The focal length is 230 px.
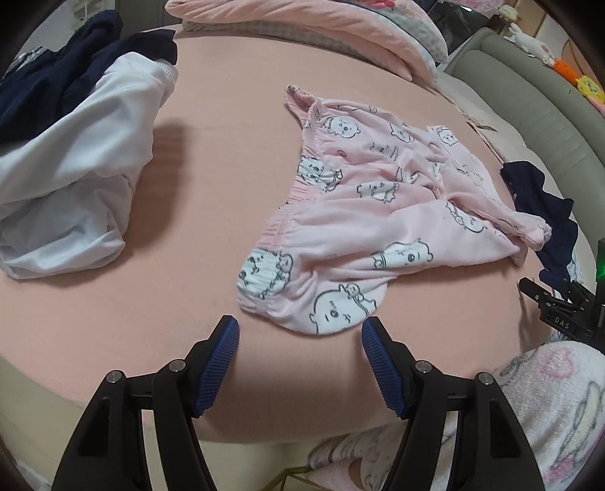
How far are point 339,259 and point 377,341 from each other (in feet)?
0.177

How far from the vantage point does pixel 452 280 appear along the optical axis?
157mm

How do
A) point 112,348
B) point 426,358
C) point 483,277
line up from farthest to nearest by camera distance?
point 483,277
point 426,358
point 112,348

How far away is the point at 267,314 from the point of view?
0.377 feet

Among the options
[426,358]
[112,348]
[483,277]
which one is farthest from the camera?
[483,277]

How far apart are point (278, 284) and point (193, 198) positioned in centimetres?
9.1

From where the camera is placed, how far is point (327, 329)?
0.398ft

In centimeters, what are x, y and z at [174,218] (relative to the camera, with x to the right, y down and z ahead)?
(-8.3, -2.6, 13.9)

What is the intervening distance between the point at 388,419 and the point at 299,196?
16.2 centimetres

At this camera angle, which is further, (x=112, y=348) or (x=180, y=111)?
(x=180, y=111)

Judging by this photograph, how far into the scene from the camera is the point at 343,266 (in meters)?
0.133

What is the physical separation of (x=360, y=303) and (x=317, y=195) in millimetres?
82

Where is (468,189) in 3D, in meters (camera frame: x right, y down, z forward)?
(0.173, -0.069, 0.181)

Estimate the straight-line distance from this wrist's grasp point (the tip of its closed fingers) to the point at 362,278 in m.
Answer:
0.045

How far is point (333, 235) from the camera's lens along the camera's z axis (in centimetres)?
12.7

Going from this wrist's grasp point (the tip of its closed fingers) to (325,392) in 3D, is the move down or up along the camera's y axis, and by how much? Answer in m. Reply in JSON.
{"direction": "down", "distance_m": 0.038}

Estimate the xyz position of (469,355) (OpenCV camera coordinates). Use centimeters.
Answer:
(13.0, 7.5, 12.8)

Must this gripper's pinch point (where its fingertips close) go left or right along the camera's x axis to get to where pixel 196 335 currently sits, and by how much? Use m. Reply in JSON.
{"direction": "left", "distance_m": 0.054}

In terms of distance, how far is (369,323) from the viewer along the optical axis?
108 millimetres

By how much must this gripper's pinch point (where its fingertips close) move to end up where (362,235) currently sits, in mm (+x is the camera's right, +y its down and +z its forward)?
(37, -47, 1)

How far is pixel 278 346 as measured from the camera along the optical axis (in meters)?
0.117

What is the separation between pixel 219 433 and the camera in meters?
0.089

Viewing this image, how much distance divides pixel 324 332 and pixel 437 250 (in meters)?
0.093

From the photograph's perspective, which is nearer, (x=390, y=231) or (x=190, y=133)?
(x=390, y=231)

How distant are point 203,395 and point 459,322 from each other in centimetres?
17.2

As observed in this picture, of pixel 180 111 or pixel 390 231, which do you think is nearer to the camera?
pixel 390 231

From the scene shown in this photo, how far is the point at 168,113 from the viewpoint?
19.6 cm
